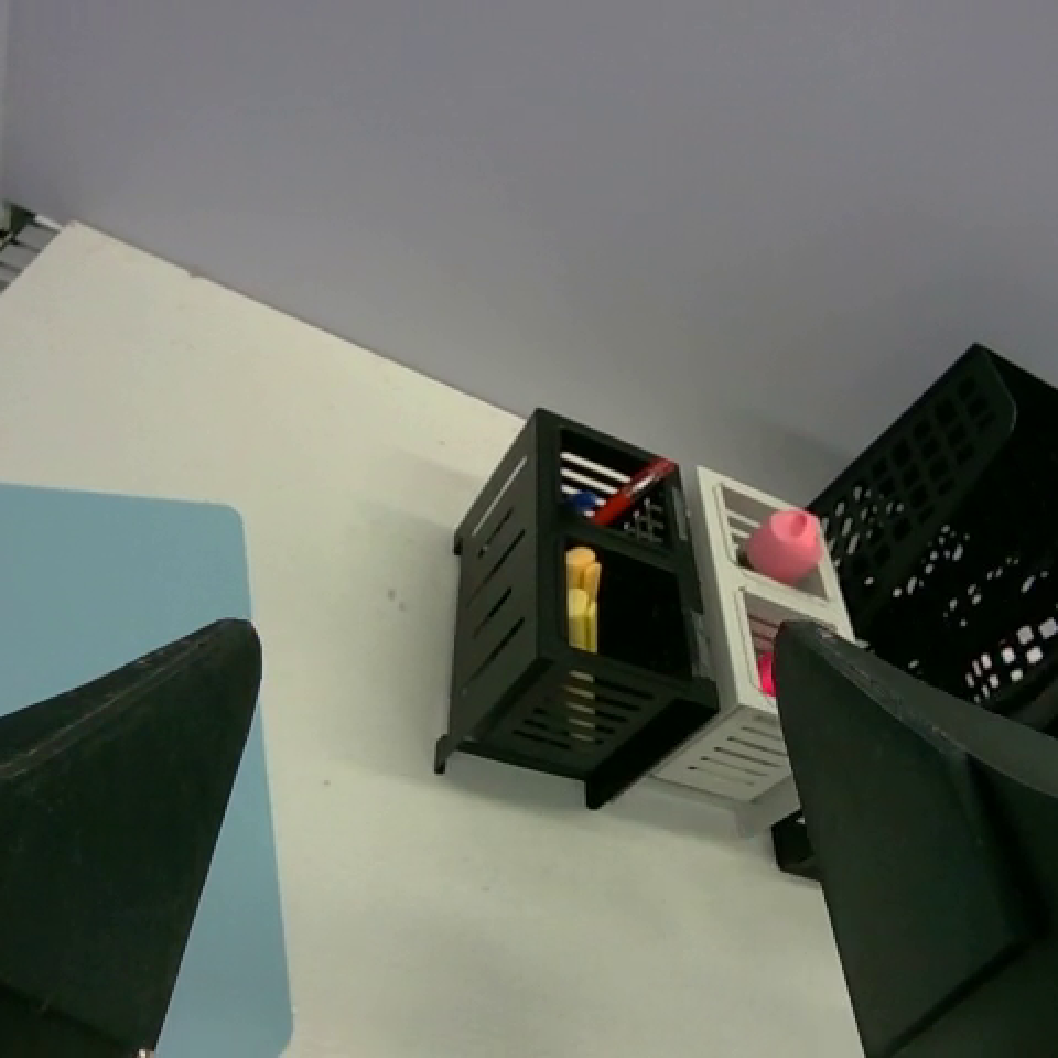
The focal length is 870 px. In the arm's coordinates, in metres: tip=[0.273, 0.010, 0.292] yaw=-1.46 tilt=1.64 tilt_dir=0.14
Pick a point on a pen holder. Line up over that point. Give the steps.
Pen holder: pixel (538, 704)
Spot straight below the gripper: (178, 1046)
Offset right in the image ≈ 0.125 m
Offset up in the image ≈ 0.157 m
Image right, in the arm's axes = (cos(yaw), sin(yaw)) = (cos(-1.46), sin(-1.46)) = (0.111, -0.994)
Image up, in the arm's axes = (-sin(yaw), cos(yaw)) = (0.994, 0.111)
Move = offset right × image right + offset up × image up = 0.125 × (0.111, -0.994) + 0.157 × (0.994, 0.111) = (0.170, -0.107) m
Goal = tip + move = (0.273, 0.010) + (0.170, -0.107) = (0.443, -0.097) m
Distance to move = √(0.170² + (-0.107)²) = 0.201 m
Already lined up (within 0.02 m)? 0.201 ≥ 0.02, so no
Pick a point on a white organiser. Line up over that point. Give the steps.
White organiser: pixel (735, 765)
Spot straight below the gripper: (178, 1046)
Offset right in the image ≈ 0.267 m
Offset up in the image ≈ 0.166 m
Image right, in the arm's axes = (cos(yaw), sin(yaw)) = (cos(-1.46), sin(-1.46)) = (0.111, -0.994)
Image up, in the arm's axes = (-sin(yaw), cos(yaw)) = (0.994, 0.111)
Move = offset right × image right + offset up × image up = 0.267 × (0.111, -0.994) + 0.166 × (0.994, 0.111) = (0.195, -0.247) m
Goal = tip + move = (0.273, 0.010) + (0.195, -0.247) = (0.468, -0.237) m
Distance to move = √(0.195² + (-0.247)²) = 0.315 m
Already lined up (within 0.02 m)? 0.315 ≥ 0.02, so no
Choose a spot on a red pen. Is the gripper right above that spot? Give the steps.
Red pen: pixel (662, 468)
Spot straight below the gripper: (178, 1046)
Offset right in the image ≈ 0.182 m
Offset up in the image ≈ 0.315 m
Image right, in the arm's axes = (cos(yaw), sin(yaw)) = (cos(-1.46), sin(-1.46)) = (0.111, -0.994)
Image up, in the arm's axes = (-sin(yaw), cos(yaw)) = (0.994, 0.111)
Move = offset right × image right + offset up × image up = 0.182 × (0.111, -0.994) + 0.315 × (0.994, 0.111) = (0.333, -0.146) m
Goal = tip + move = (0.273, 0.010) + (0.333, -0.146) = (0.606, -0.136) m
Distance to move = √(0.333² + (-0.146)²) = 0.364 m
Lined up (within 0.02 m)? 0.364 ≥ 0.02, so no
